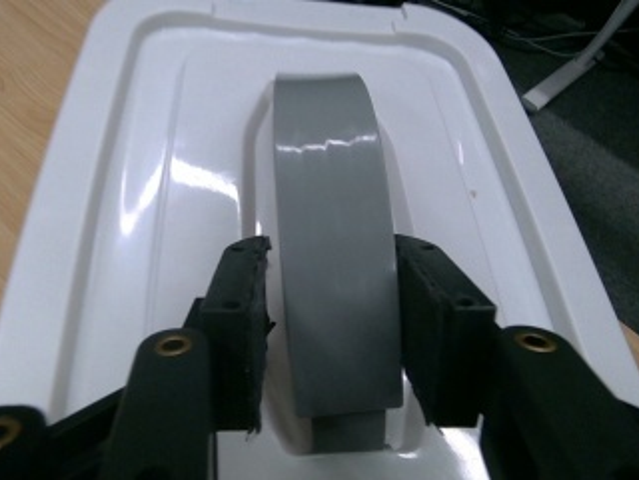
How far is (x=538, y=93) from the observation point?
56.85 inches

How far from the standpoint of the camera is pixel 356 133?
109 mm

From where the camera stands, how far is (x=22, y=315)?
0.132 m

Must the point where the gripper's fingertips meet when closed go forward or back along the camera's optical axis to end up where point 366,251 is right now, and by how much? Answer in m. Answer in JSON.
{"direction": "back", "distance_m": 0.019}

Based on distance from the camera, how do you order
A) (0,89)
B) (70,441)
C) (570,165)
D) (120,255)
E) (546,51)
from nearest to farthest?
(70,441) < (120,255) < (0,89) < (570,165) < (546,51)

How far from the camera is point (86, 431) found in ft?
0.194

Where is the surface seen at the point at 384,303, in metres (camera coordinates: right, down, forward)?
(0.013, 0.013, 0.092)

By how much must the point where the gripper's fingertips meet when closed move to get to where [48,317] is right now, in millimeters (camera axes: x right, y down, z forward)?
(-90, 19, 23)

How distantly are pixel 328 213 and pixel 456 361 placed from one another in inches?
1.54

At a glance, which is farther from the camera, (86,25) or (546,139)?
(546,139)

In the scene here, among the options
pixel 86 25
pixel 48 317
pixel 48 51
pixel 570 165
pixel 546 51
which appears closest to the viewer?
pixel 48 317

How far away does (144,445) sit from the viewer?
0.158ft

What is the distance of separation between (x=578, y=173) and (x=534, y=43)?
575 mm

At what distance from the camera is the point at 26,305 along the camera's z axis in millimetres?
135

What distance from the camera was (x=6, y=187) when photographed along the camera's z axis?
260 millimetres

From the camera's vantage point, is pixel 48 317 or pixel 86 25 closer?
pixel 48 317

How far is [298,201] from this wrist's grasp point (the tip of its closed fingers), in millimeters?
24

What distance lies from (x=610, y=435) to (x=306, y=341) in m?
0.053

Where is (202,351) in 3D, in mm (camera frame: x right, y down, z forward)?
(-18, 17, 66)

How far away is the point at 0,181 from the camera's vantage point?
26.1 cm

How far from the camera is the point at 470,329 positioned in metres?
0.074

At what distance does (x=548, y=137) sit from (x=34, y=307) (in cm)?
152.5

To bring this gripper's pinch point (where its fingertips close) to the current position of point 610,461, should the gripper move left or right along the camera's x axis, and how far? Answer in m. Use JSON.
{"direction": "right", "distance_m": 0.030}

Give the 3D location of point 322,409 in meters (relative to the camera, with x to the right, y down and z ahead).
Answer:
(0.001, 0.036, 0.093)

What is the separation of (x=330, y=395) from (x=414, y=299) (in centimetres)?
2.7

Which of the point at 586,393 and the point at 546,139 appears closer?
the point at 586,393

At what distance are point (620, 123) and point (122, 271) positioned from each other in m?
1.745
